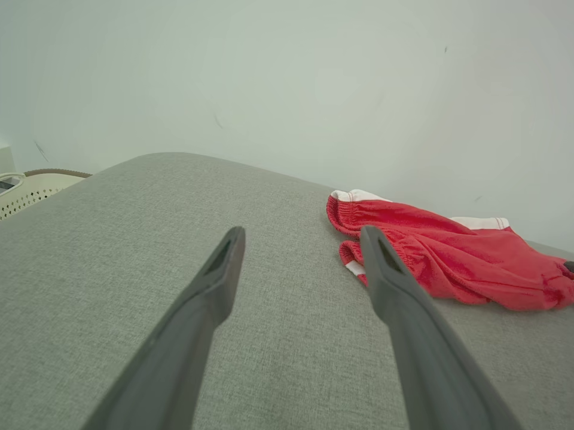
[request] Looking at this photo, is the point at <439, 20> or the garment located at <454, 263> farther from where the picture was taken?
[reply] the point at <439, 20>
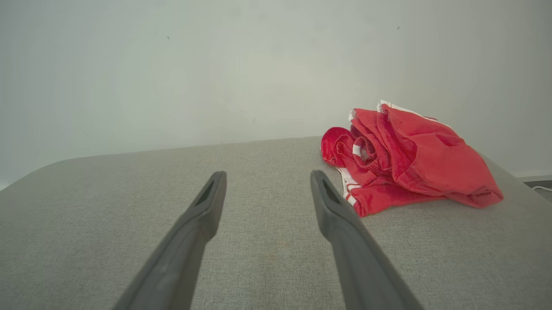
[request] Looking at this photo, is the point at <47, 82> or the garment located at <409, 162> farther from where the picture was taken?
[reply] the point at <47, 82>
